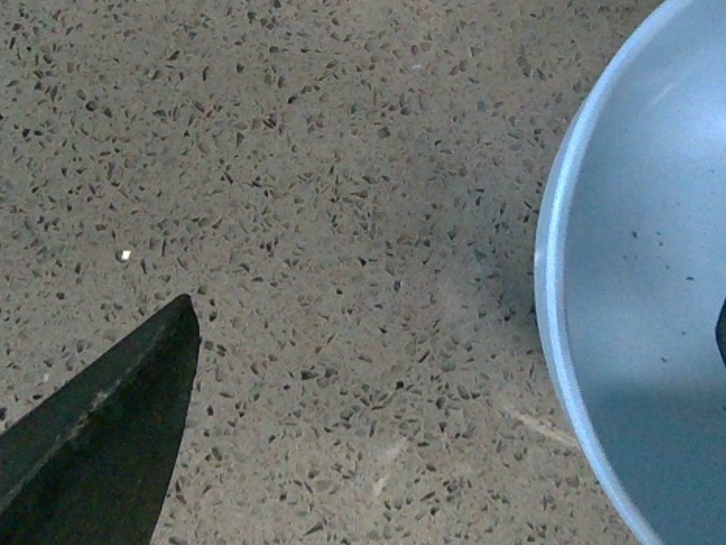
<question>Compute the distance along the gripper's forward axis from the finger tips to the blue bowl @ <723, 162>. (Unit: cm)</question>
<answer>7.1 centimeters.</answer>
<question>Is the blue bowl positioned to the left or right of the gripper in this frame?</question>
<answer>Right.</answer>
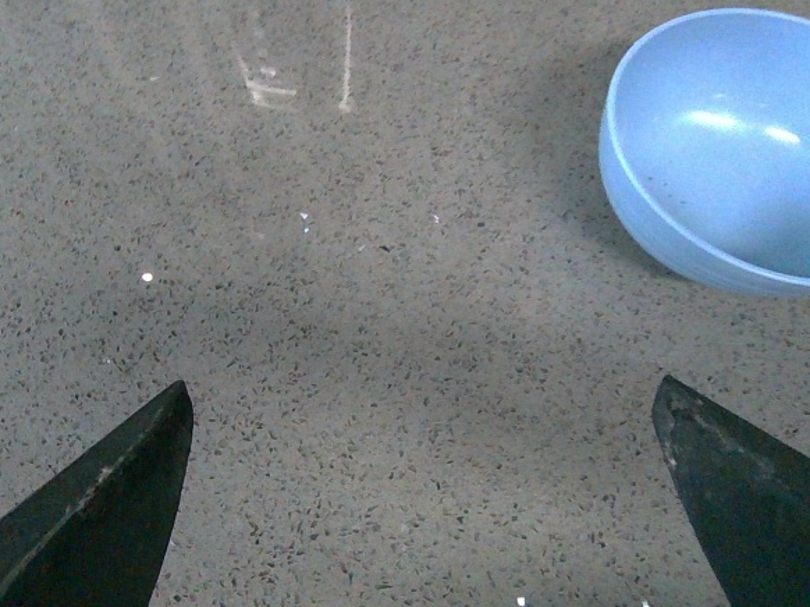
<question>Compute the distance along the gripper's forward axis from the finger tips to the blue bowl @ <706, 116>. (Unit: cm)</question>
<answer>20.1 centimeters.</answer>
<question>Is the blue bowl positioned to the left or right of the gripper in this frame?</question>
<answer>Right.</answer>
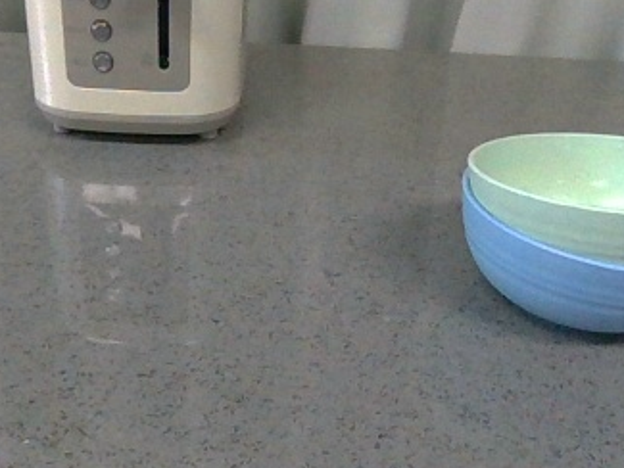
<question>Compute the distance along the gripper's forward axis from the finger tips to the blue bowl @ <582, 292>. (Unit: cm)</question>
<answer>21.7 centimeters.</answer>
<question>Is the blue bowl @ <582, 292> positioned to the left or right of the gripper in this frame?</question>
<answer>Right.</answer>
